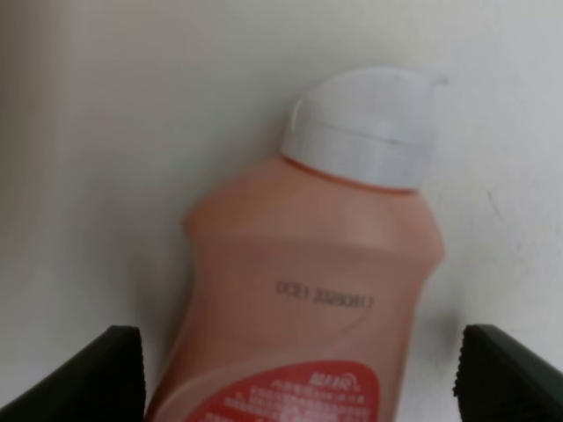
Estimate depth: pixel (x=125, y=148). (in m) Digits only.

0.113

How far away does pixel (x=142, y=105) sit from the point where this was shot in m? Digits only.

0.111

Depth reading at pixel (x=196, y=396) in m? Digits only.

0.095

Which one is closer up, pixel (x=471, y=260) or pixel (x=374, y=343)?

pixel (x=374, y=343)

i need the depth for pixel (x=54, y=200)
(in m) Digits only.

0.117

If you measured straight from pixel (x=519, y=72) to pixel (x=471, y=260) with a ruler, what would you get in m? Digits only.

0.040

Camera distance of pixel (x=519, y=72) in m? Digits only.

0.107

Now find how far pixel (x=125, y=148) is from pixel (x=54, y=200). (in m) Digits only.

0.020

